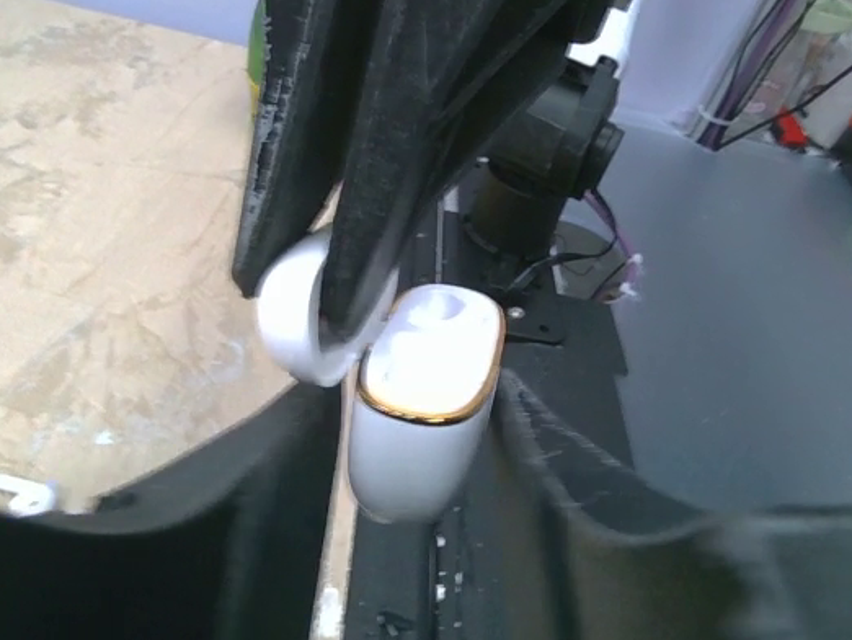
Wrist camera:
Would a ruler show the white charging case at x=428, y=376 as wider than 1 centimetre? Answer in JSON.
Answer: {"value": true}
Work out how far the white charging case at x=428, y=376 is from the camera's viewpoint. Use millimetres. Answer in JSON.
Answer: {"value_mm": 105}
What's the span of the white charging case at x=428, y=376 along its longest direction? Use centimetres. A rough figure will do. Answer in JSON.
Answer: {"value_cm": 5}
